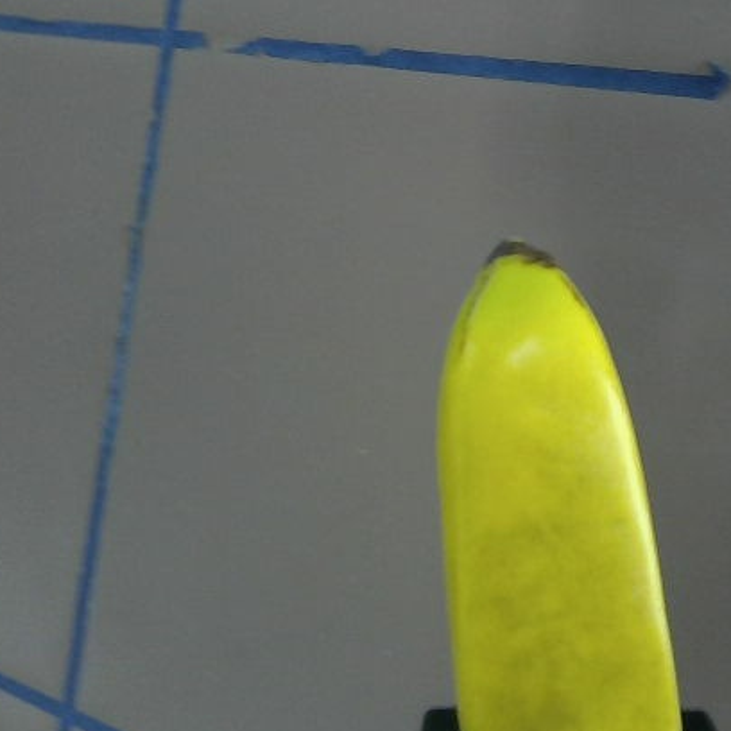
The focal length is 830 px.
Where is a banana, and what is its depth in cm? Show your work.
Position in the image: (558, 626)
Edges: (440, 507), (644, 487)
Size in pixels = √((644 - 440)² + (507 - 487)²) = 205 px
Real size ≈ 3.3 cm
Depth = focal length × real size / size in pixels = 830 × 3.3 / 205 = 13.4 cm
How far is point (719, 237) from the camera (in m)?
0.36
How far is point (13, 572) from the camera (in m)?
0.50
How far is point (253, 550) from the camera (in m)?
0.44
